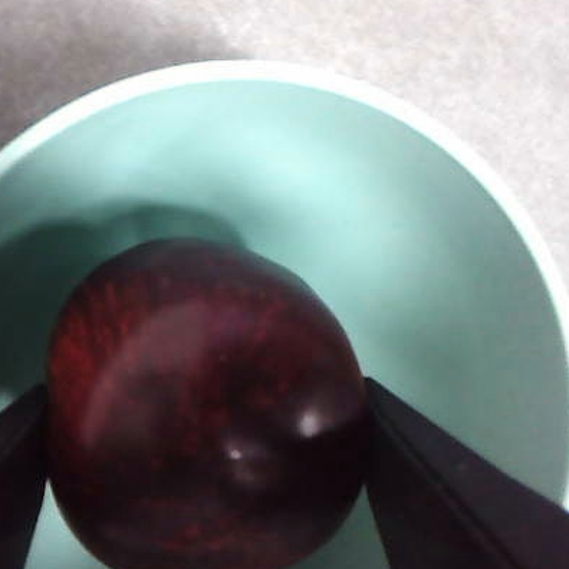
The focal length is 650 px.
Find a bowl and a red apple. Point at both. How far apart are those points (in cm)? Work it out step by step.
Bowl: at (301, 164), depth ≈ 14.1 cm
Red apple: at (207, 436), depth ≈ 10.0 cm
Gap in the image plane ≈ 5.1 cm
Depth gap = 14.1 − 10.0 = 4.1 cm
Straight-line distance = √(gap in the image plane² + depth gap²) = √(5.1² + 4.1²) = 6.5 cm
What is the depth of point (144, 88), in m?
0.112
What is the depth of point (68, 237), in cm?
14.3
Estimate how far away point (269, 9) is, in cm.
17.0
